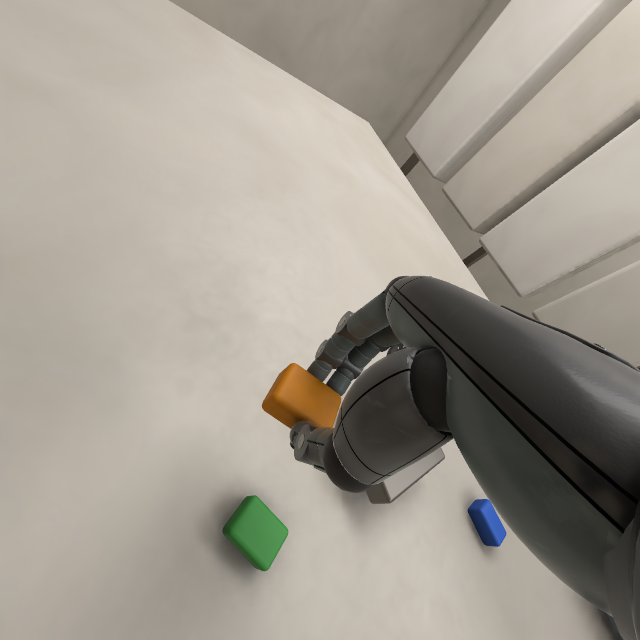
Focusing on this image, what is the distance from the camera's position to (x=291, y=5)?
2.06m

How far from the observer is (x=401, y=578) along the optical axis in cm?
31.2

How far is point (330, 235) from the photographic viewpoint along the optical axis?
0.60 metres

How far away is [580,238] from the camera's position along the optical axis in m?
1.03

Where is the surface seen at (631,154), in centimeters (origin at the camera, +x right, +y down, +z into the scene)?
(105.8, -56.2, 91.9)

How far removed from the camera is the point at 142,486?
233mm

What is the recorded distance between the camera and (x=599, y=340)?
3.302ft

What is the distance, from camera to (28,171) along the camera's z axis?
0.31 meters

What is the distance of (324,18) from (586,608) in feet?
11.26

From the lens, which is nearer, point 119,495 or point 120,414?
point 119,495

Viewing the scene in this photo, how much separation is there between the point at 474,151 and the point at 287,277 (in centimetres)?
148.9

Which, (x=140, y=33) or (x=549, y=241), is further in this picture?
(x=549, y=241)

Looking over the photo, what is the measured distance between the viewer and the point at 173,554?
8.75 inches

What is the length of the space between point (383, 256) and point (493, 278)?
247.6 centimetres

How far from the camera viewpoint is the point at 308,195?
64.0 centimetres

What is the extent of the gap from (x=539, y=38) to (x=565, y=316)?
1.11 metres

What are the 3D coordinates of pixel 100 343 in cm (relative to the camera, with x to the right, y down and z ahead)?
(-21.8, 2.3, 26.8)

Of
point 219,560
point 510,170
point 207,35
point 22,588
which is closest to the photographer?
point 22,588

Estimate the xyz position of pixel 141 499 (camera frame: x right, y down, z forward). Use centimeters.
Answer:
(-15.1, 15.2, 22.8)

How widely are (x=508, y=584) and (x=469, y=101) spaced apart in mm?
1738

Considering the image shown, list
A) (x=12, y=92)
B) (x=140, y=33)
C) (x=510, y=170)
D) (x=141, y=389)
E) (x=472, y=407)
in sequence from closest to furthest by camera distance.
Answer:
(x=472, y=407) < (x=141, y=389) < (x=12, y=92) < (x=140, y=33) < (x=510, y=170)

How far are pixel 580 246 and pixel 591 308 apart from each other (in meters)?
0.24

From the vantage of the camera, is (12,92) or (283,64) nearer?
(12,92)
